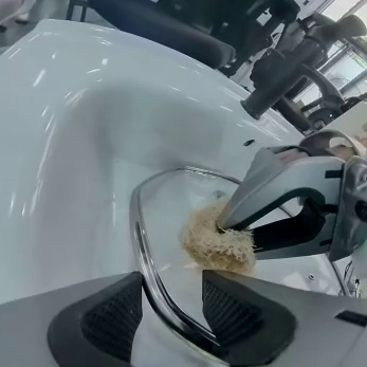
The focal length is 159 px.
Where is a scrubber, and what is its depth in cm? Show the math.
Location: (215, 240)
Endpoints: (195, 261), (238, 231)
Apparent span = sqrt((238 - 195)^2 + (261 - 231)^2) = 52 px
Actual span: about 4.4 cm
Depth = focal length * actual span / apparent span = 159 * 4.4 / 52 = 13.5 cm
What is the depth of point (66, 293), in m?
0.059
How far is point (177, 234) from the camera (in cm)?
21.9
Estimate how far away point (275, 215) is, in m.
0.337
